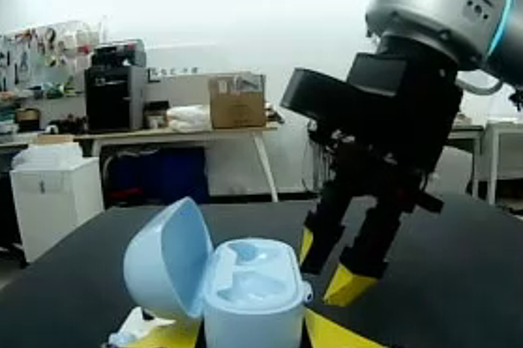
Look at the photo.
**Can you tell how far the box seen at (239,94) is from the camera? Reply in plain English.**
Maybe 2.47 m.

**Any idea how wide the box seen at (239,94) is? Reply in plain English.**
Around 0.33 m, I'd say.

